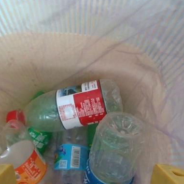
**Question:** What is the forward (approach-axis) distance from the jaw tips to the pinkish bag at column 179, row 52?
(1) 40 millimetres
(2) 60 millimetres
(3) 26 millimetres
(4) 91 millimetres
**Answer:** 4

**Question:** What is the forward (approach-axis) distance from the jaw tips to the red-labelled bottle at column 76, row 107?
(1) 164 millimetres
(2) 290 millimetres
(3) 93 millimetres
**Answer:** 1

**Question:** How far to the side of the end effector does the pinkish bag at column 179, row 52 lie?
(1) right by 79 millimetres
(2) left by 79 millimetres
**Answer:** 1

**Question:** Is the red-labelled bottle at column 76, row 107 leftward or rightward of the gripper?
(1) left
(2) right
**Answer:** 1

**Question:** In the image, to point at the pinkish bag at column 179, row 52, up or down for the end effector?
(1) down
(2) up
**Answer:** 2

